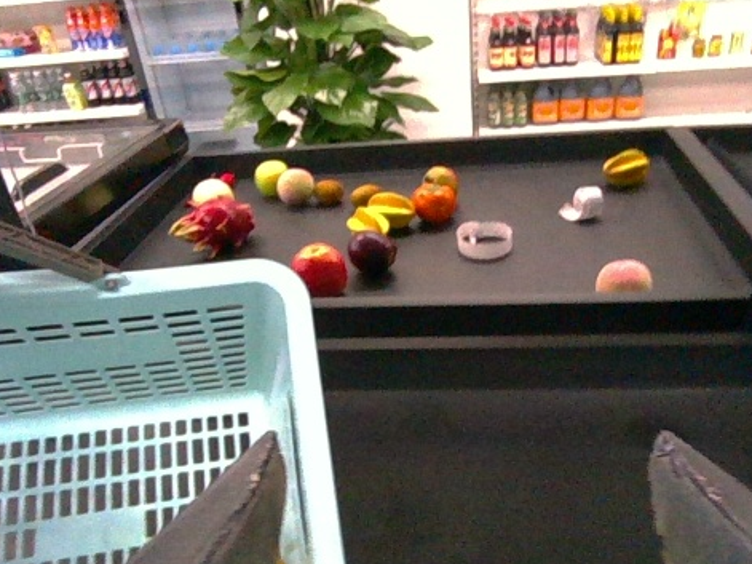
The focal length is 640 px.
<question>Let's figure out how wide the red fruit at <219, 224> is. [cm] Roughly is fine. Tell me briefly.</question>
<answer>9cm wide.</answer>
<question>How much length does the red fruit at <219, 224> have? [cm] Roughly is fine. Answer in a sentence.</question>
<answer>It measures roughly 13cm.</answer>
